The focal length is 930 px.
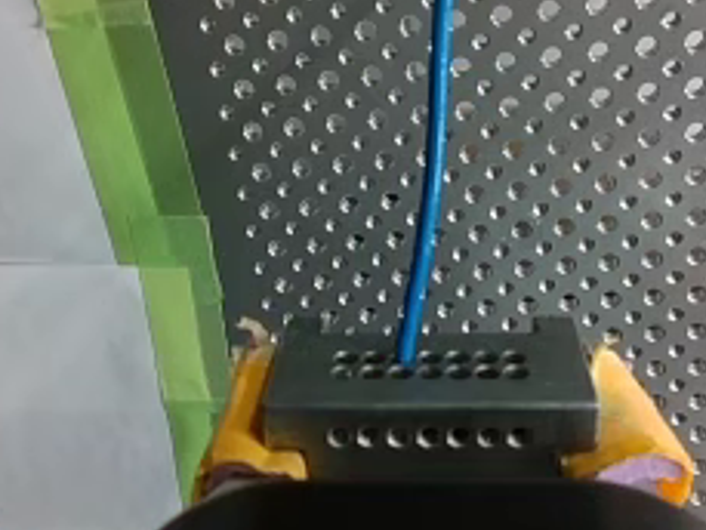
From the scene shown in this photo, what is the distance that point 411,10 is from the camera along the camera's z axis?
40.0 cm

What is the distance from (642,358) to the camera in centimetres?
45.3

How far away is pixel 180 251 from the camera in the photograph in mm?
469

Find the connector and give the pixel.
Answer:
(497, 395)

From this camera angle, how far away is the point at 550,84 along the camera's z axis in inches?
15.86

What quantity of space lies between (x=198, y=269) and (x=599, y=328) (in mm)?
202

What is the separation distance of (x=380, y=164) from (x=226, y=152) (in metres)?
0.073

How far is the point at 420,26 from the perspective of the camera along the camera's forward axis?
15.92 inches

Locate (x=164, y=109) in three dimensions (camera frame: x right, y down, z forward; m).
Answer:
(-0.087, -0.072, 0.438)

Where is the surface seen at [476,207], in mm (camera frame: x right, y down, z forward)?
(58, -27, 433)

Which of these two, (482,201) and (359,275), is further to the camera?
(359,275)

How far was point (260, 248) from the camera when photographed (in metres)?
0.461

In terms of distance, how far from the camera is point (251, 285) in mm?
471

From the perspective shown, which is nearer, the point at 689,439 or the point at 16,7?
the point at 16,7

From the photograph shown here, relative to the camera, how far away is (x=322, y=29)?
0.412 m

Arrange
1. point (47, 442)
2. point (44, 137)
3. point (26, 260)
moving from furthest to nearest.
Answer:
point (47, 442), point (26, 260), point (44, 137)

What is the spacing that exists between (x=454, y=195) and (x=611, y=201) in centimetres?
7.3

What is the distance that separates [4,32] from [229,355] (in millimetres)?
189
